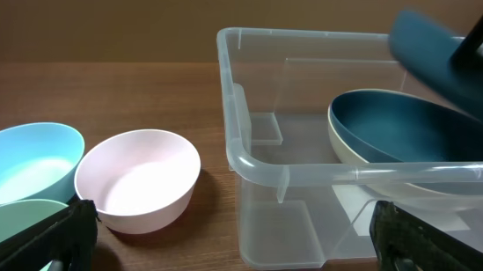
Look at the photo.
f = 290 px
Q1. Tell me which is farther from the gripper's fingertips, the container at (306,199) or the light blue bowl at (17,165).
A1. light blue bowl

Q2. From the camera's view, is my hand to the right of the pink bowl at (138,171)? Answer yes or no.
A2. yes

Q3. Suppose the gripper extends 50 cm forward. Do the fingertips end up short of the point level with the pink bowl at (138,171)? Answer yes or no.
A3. no

